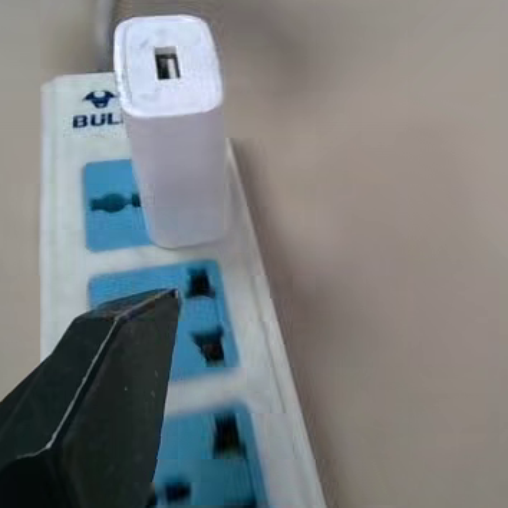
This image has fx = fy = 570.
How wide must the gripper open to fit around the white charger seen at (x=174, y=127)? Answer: approx. 2.4 centimetres
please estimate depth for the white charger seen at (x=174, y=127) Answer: approx. 14.0 centimetres
